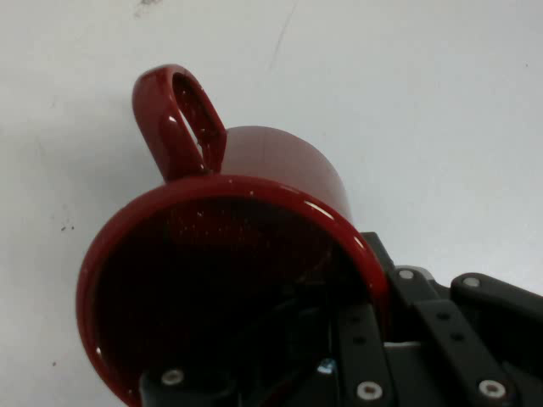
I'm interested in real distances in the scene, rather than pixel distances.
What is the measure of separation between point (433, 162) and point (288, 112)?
78 millimetres

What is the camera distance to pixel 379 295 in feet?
0.478

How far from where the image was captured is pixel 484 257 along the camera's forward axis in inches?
10.68

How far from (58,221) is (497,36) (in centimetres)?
23.2

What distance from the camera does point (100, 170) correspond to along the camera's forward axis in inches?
9.88

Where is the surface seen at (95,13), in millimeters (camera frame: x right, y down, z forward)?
(-83, -89, 243)

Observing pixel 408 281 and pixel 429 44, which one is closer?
pixel 408 281

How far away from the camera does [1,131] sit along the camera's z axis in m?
0.245

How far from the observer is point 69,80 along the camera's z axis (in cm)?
24.6

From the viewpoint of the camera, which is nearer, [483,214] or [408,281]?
[408,281]

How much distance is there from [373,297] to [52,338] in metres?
0.183

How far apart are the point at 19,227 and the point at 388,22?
0.667 ft

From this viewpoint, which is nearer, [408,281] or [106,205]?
[408,281]

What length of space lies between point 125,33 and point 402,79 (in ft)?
0.445

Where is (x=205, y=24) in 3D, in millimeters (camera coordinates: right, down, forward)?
(-32, -85, 246)

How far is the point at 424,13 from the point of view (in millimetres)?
252

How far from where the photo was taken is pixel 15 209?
0.810 ft

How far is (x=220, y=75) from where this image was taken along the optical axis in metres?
0.249

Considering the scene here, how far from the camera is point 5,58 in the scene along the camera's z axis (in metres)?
0.245

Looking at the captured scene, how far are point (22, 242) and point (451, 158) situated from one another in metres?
0.215

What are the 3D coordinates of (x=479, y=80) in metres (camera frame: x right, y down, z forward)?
(0.103, -0.061, 0.257)
